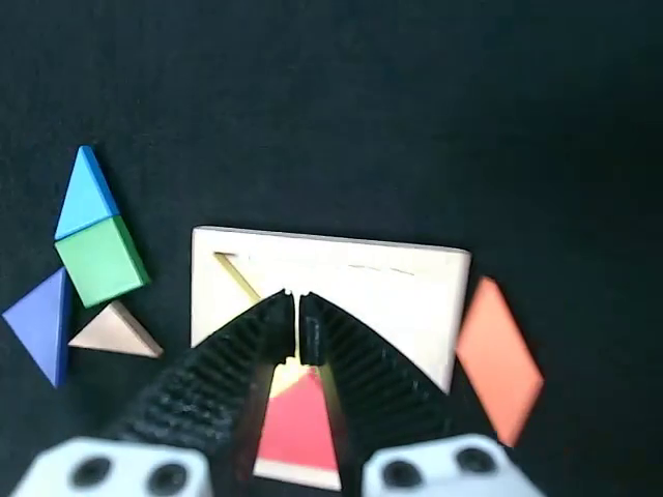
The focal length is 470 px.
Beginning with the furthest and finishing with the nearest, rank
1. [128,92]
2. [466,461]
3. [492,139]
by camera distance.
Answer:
[128,92] → [492,139] → [466,461]

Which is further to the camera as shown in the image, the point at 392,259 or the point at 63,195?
the point at 63,195

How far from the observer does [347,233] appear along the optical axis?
0.210 m

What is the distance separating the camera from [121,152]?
0.220 meters

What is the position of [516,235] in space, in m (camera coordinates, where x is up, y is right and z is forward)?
(0.002, 0.080, 0.197)

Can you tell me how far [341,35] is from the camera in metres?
0.194

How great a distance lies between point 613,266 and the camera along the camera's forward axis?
0.193 metres

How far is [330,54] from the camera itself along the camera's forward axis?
0.643 ft

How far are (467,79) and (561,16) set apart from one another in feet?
0.131

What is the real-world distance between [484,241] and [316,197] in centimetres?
7.5

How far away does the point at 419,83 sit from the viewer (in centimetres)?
19.2

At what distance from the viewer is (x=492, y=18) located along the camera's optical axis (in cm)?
18.3

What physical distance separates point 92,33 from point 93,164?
5.8 centimetres

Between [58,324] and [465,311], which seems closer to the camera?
[465,311]

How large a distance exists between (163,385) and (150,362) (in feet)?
0.524

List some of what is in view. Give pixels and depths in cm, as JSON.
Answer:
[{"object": "orange parallelogram", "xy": [499, 357], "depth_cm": 20.8}]

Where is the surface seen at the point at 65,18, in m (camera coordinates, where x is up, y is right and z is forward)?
(0.101, -0.117, 0.213)

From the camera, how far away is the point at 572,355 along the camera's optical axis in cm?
20.4
